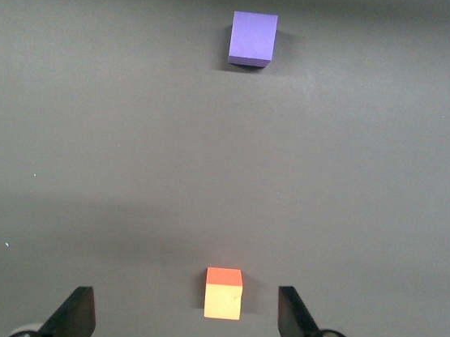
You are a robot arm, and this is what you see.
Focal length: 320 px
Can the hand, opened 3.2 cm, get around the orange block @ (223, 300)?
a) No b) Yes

a

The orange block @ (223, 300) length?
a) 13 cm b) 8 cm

b

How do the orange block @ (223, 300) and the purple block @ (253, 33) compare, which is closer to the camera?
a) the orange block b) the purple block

b

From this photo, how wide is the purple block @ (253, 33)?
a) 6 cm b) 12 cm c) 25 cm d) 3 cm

a

